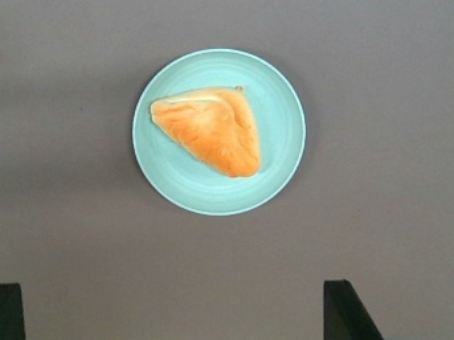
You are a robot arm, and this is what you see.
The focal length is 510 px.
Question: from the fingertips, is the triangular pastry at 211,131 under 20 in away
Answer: yes

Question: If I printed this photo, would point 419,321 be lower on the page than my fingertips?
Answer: yes

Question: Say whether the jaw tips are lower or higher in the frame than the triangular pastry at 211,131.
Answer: lower

